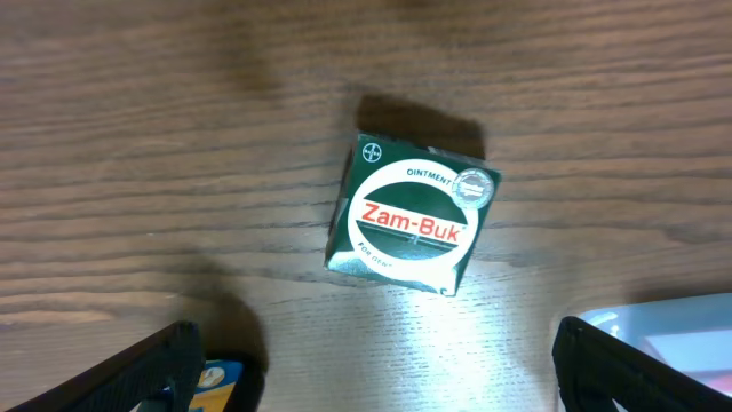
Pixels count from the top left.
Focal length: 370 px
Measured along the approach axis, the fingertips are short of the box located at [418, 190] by 7 cm.
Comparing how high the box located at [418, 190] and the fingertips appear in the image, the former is higher.
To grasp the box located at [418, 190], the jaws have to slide right.
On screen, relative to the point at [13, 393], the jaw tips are higher.
